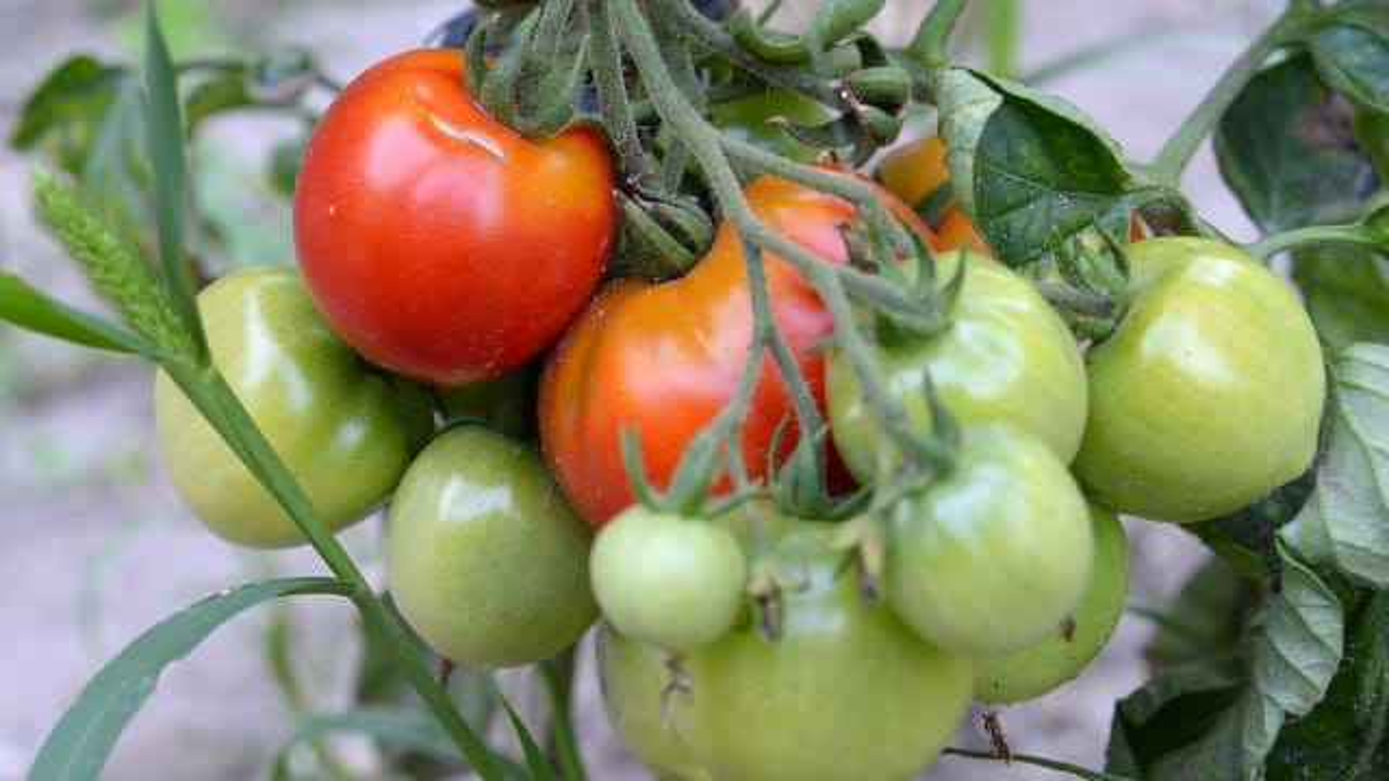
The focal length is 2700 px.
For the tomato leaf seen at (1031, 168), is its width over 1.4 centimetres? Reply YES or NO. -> YES.
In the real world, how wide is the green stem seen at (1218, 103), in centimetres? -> Maybe 0.5 centimetres.
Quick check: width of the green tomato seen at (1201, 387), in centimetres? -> That'd be about 4.8 centimetres.
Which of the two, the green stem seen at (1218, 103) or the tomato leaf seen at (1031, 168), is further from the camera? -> The green stem is deeper.
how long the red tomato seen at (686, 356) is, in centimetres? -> I'd put the red tomato seen at (686, 356) at 7.5 centimetres.
